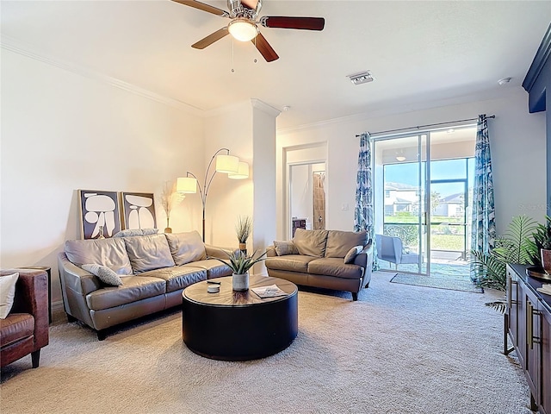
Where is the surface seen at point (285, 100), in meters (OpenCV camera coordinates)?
(0.17, -1.80, 5.05)

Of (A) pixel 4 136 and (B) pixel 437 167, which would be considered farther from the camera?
(B) pixel 437 167

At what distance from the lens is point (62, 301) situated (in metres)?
3.59

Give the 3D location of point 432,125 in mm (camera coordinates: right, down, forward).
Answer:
(2736, -1416, 5180)

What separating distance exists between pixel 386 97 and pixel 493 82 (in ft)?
4.74

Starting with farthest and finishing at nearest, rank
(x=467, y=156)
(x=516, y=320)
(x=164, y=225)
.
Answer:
(x=467, y=156) → (x=164, y=225) → (x=516, y=320)

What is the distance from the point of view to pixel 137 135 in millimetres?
4504

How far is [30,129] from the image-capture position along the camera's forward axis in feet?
11.1

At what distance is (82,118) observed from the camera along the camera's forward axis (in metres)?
3.86

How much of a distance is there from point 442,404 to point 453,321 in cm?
164

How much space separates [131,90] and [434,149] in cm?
654

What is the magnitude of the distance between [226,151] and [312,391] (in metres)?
4.20

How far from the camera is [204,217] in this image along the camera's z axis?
5430mm

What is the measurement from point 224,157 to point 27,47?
2511mm

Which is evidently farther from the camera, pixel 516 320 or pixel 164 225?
pixel 164 225

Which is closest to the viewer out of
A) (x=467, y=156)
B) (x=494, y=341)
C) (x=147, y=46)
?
(x=494, y=341)

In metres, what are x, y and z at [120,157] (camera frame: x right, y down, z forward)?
(-2.23, -0.71, 4.29)

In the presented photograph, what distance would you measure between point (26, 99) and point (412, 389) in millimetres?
4659

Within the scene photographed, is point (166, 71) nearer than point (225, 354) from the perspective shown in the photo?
No

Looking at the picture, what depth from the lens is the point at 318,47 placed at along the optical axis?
329cm

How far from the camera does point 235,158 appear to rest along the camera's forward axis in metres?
4.55

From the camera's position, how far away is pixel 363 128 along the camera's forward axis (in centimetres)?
586

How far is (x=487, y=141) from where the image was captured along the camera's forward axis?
4.65 meters
